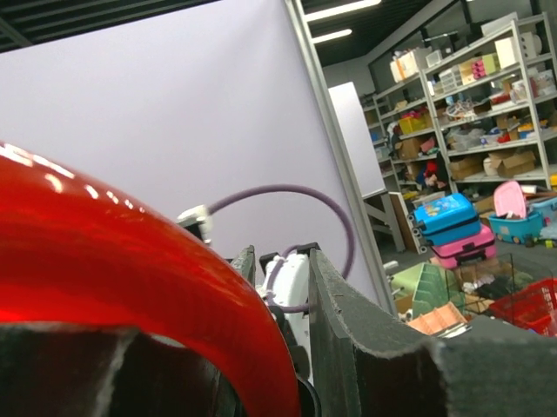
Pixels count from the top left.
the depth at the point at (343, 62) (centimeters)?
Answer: 546.8 cm
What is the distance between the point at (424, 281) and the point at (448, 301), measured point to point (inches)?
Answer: 7.3 in
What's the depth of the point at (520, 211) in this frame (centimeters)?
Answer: 342.8 cm
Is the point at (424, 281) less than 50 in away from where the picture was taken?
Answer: No
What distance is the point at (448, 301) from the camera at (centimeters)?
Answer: 208.9 cm
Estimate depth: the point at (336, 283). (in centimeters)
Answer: 10.9 cm
